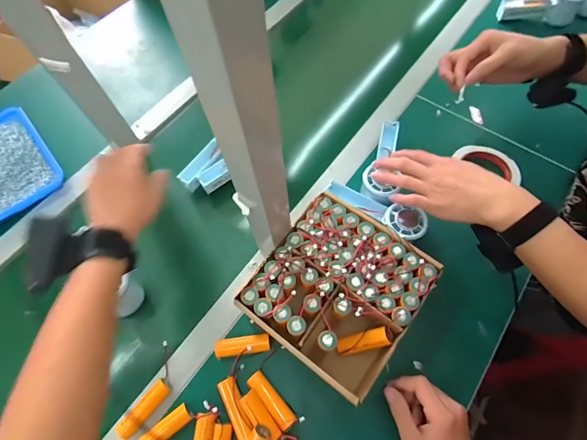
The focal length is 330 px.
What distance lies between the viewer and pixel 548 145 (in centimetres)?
54.5

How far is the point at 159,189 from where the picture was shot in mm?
414

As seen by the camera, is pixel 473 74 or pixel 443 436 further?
pixel 473 74

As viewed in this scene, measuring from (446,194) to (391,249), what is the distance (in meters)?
0.092

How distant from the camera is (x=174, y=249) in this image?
51.9 cm

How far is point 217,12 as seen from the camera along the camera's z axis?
0.152 metres

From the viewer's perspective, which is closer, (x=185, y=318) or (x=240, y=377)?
(x=240, y=377)

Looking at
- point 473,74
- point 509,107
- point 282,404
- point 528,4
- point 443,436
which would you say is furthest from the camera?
point 528,4

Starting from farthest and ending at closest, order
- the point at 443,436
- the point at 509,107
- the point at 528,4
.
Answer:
the point at 528,4, the point at 509,107, the point at 443,436

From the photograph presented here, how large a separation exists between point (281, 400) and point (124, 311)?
0.243 metres

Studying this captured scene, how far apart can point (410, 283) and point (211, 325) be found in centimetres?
27.8

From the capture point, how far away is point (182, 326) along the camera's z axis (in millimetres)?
498

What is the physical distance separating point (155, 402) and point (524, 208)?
47.6cm

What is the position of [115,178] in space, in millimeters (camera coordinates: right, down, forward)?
(-207, -49, 383)

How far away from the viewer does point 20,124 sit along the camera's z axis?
0.598 m

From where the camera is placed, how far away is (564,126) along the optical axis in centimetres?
52.3

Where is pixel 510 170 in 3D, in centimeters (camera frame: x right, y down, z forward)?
(35.6, -8.1, 53.8)

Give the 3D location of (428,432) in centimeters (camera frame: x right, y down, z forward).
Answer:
(14.5, 22.7, 35.1)

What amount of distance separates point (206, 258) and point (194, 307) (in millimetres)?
80

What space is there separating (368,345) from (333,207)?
18.0cm

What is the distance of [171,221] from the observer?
52.1cm

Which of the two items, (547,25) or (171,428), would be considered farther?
(547,25)

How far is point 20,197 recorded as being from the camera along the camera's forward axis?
545mm
